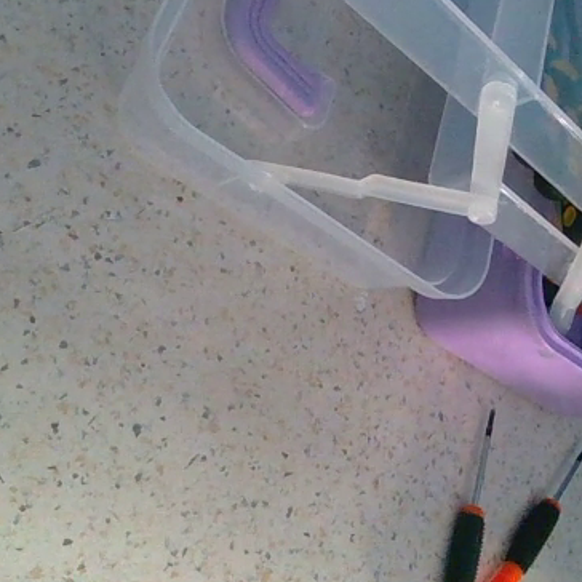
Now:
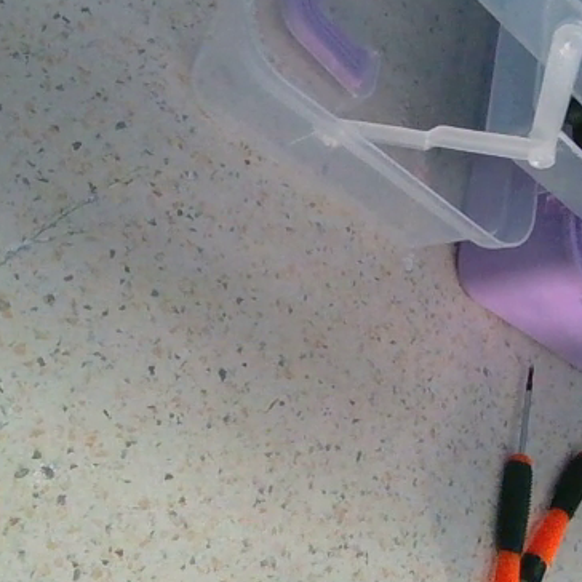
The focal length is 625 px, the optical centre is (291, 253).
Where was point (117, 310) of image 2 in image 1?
[18, 365]
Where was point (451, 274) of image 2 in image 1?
[409, 313]
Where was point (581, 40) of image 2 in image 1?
[510, 99]
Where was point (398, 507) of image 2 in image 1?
[331, 565]
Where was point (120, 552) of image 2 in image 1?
out of view
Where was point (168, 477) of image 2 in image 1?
[67, 542]
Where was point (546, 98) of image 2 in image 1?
[480, 153]
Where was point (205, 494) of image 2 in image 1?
[109, 560]
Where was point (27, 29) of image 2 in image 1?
out of view
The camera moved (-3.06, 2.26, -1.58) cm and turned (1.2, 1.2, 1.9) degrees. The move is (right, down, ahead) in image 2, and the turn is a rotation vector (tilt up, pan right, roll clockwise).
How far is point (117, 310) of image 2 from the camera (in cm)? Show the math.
Match in image 1: (18, 365)
Lens distortion: small
With the camera's turn undone = (18, 365) rotated by (-1.2, -1.2, -1.9) degrees = (5, 389)
Shift in x = 5 − 117 = -112 px
Pixels from centre = 5 − 291 = -286 px
Depth = (focal length × move right − pixels from centre × move ahead) ÷ shift = (625 × (-3.06) − (-286) × (-1.58)) ÷ (-112) = (-1912.5 − 451.88) ÷ (-112) = -2364.38 ÷ (-112) = 21.1 cm
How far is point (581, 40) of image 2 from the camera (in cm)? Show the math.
Match in image 1: (510, 99)
Lens distortion: small
With the camera's turn undone = (510, 99) rotated by (-1.2, -1.2, -1.9) degrees = (489, 107)
Shift in x = 489 − 581 = -92 px
Pixels from centre = 489 − 291 = 198 px
Depth = (focal length × move right − pixels from centre × move ahead) ÷ shift = (625 × (-3.06) − 198 × (-1.58)) ÷ (-92) = (-1912.5 − (-312.84)) ÷ (-92) = -1599.66 ÷ (-92) = 17.4 cm
